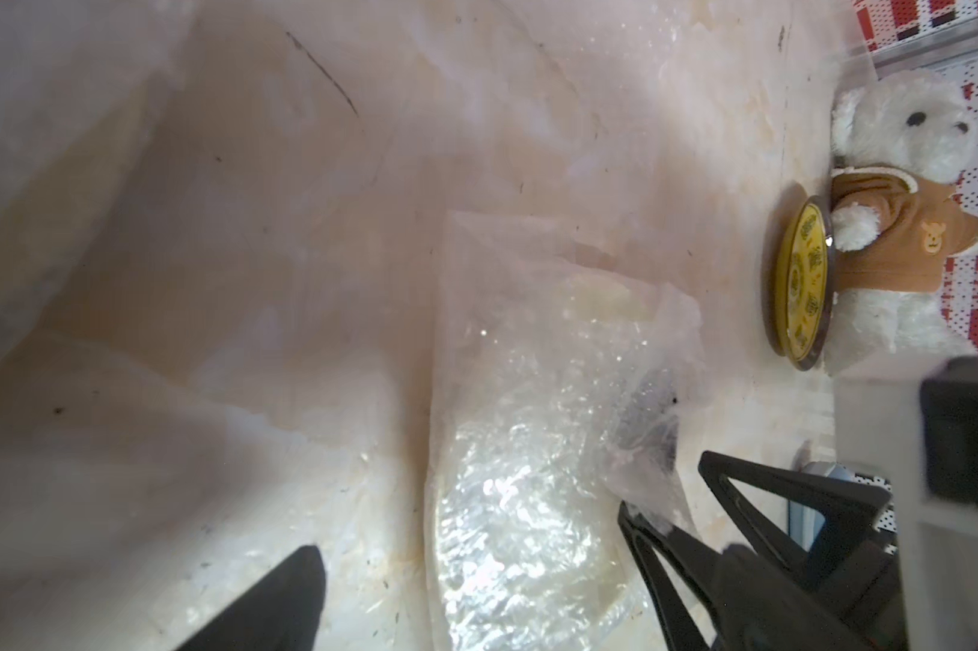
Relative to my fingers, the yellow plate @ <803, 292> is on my right.
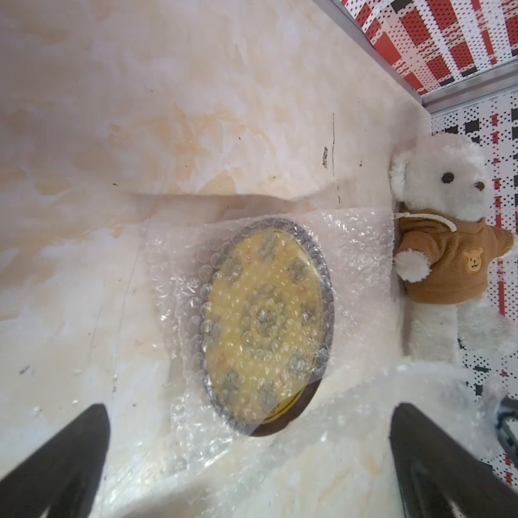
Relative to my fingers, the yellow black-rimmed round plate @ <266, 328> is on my right.
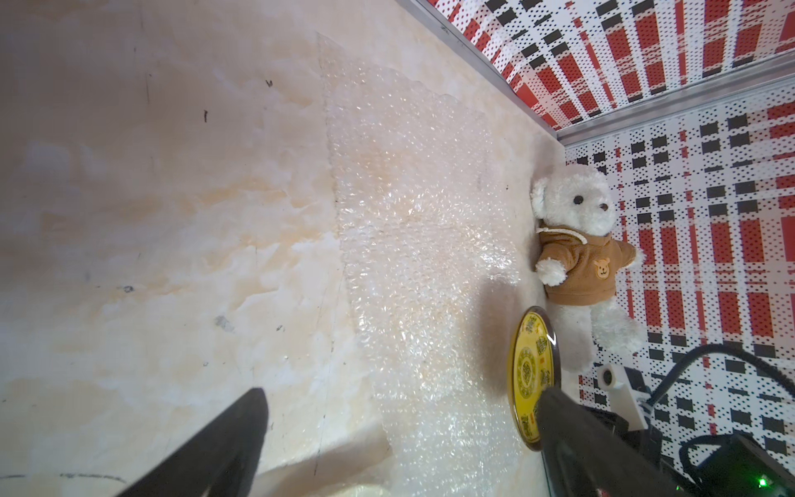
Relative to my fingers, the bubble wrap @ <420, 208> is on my right.
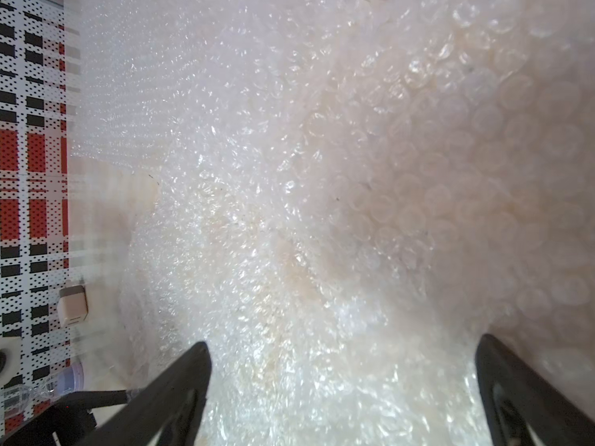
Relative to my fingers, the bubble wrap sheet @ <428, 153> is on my right.
